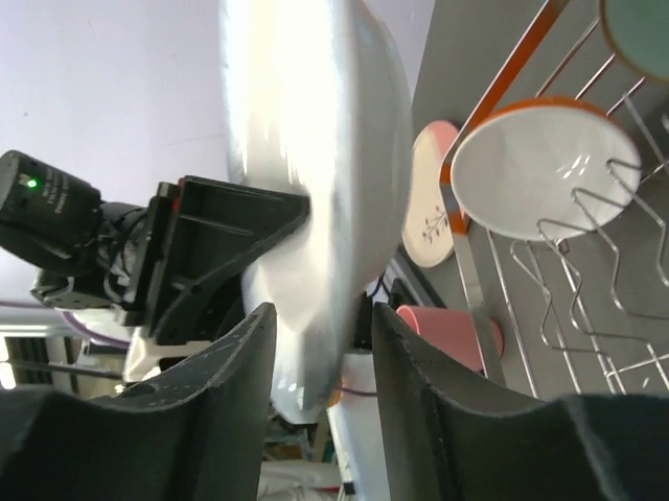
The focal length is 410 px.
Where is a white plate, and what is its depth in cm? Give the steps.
Location: (425, 235)
Opposite edges: (426, 267), (432, 122)
Span in pixels = √((432 - 426)² + (267 - 122)²) = 145 px
Actual span ≈ 21.2 cm
Depth = focal length · actual span / span in pixels = 410 · 21.2 / 145 = 59.9 cm
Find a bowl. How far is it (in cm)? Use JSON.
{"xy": [539, 148], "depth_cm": 28.7}
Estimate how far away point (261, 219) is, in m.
0.205
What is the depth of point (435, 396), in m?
0.068
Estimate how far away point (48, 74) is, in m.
0.653
